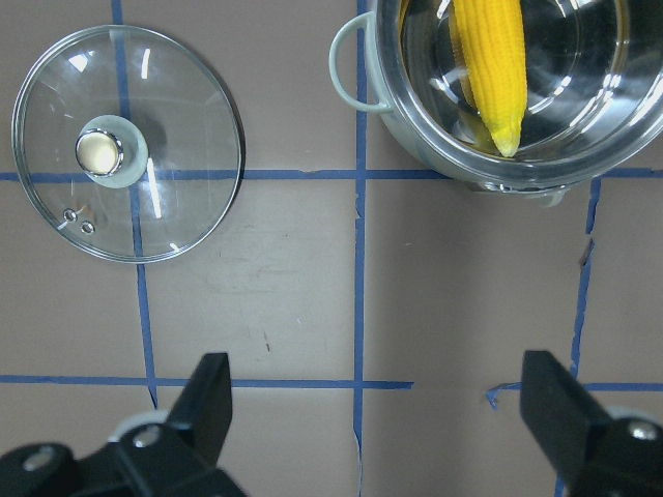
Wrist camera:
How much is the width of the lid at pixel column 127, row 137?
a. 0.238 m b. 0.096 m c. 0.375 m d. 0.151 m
a.
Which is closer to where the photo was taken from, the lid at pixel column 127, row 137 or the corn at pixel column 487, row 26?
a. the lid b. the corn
b.
